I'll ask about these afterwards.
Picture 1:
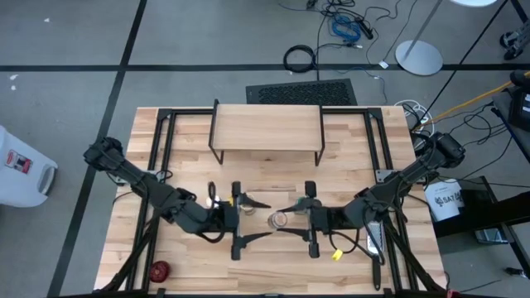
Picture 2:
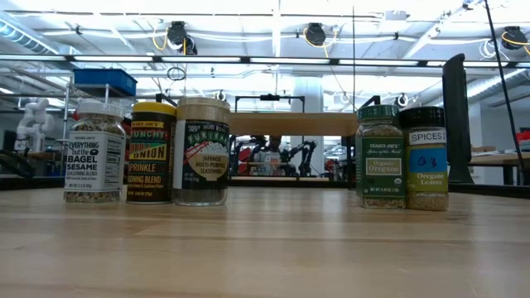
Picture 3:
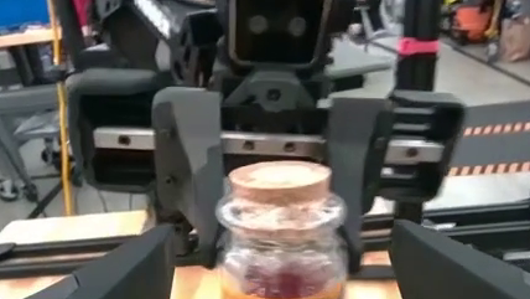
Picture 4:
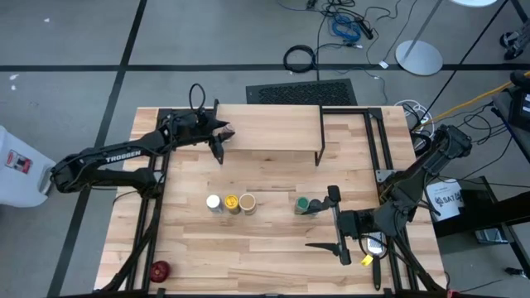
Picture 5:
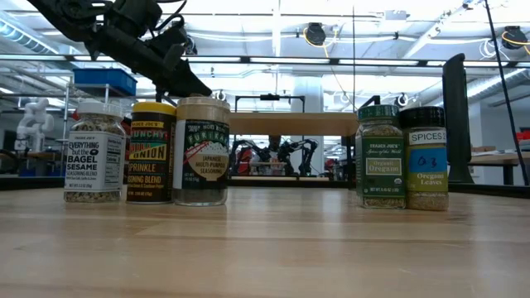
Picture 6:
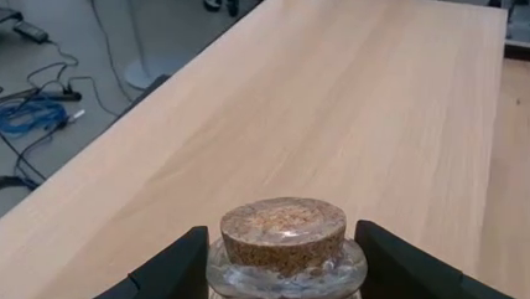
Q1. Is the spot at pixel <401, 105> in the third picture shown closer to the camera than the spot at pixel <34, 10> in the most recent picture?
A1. Yes.

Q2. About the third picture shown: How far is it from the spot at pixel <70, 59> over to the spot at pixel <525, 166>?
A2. 235.1 cm.

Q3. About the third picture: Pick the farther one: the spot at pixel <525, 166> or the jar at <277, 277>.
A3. The spot at pixel <525, 166>.

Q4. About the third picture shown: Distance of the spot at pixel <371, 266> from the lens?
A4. 59.0 cm.

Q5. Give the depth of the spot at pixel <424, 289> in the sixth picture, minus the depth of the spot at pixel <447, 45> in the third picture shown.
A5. -505.8 cm.

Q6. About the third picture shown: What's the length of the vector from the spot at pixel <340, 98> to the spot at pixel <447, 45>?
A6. 557.0 cm.

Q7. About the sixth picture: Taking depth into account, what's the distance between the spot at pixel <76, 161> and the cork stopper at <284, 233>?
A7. 16.0 cm.

